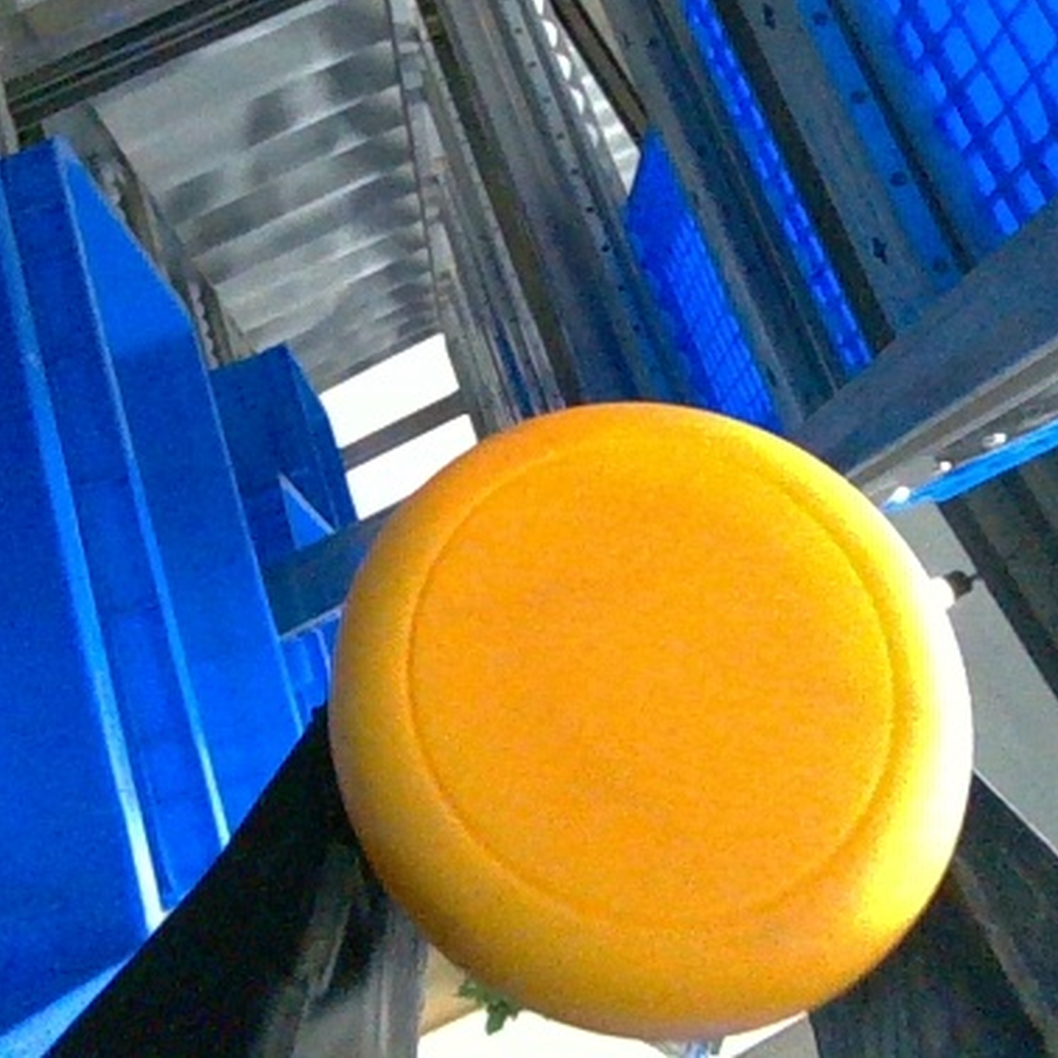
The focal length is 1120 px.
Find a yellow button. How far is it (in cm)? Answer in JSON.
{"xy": [653, 720], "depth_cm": 6.5}
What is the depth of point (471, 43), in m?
1.010
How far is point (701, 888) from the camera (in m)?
0.062
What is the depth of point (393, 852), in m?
0.064
